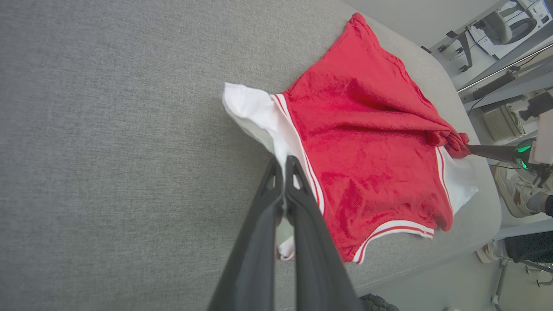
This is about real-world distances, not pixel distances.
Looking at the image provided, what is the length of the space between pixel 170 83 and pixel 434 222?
37.3 centimetres

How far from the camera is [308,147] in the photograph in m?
0.22

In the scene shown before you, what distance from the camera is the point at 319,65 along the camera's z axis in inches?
10.08

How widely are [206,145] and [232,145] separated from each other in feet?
0.07

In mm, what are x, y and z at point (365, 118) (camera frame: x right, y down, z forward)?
(110, -37, 258)

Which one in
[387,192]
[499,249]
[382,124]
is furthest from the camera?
[499,249]

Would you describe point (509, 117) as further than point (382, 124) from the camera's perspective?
Yes

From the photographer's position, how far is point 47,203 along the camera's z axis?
4.88 inches

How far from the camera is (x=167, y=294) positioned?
144 mm

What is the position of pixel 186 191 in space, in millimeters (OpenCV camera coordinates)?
(-69, 34, 162)

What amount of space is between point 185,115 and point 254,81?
0.261ft

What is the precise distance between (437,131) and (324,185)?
0.813ft

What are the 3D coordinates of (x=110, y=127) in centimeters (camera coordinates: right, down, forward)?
(-12.0, -1.5, 15.0)

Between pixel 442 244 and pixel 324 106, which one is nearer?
pixel 324 106

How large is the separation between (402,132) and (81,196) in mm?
367

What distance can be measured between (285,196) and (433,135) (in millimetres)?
354

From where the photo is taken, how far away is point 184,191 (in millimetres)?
162

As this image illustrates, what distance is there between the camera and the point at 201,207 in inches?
6.49

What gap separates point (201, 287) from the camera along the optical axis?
155mm

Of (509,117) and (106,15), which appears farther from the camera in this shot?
(509,117)

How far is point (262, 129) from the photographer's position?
14.7 cm

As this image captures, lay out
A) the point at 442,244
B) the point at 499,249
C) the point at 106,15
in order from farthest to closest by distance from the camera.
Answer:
the point at 499,249, the point at 442,244, the point at 106,15

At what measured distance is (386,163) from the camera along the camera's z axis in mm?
268
